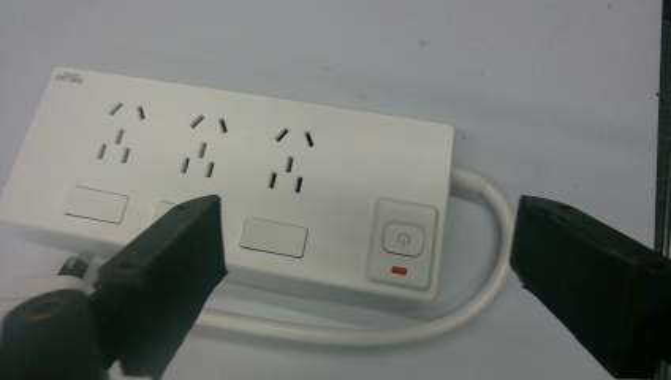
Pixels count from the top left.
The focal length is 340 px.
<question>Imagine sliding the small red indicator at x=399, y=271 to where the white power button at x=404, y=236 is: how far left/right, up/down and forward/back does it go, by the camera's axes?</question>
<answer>3 mm to the right, 15 mm up and 3 mm forward</answer>
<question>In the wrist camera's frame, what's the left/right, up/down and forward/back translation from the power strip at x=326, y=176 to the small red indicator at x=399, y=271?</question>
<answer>32 mm to the right, 42 mm down and 13 mm back</answer>
